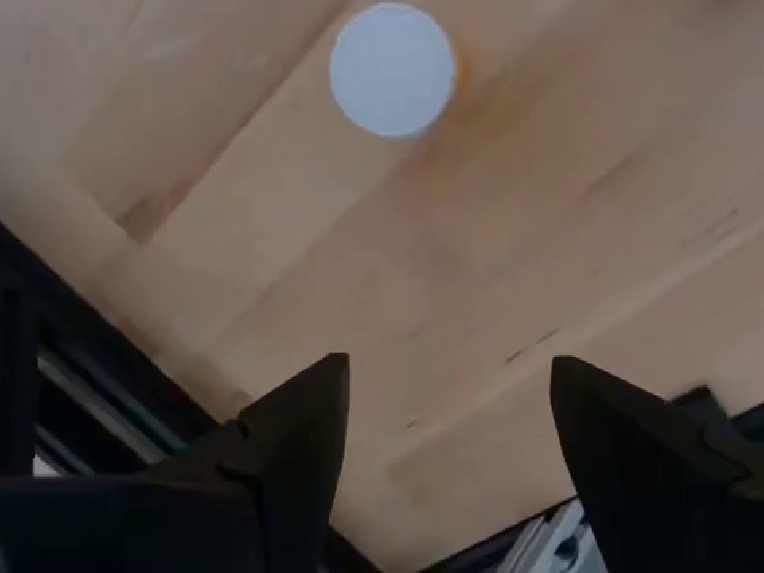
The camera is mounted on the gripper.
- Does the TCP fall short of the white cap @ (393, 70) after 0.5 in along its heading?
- Yes.
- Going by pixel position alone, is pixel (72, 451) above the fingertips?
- No.
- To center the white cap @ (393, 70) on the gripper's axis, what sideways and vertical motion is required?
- 0.014 m left / 0.063 m up.
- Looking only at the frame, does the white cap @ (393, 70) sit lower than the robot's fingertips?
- No.
